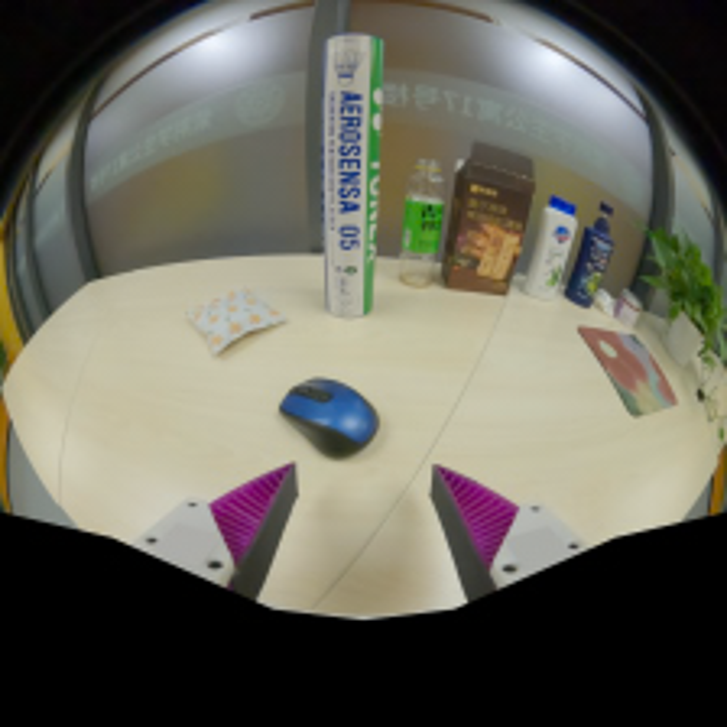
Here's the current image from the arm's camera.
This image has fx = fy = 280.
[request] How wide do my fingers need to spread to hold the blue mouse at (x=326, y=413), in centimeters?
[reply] 5.4
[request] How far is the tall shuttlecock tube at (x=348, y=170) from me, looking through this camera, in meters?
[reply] 0.248
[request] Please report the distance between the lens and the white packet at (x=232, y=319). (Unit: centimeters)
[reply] 33.0
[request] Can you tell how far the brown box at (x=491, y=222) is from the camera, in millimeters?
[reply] 362
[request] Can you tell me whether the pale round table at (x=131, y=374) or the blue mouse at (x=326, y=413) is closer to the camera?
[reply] blue mouse
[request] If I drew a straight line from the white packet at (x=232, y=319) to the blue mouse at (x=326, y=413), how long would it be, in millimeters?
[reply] 196
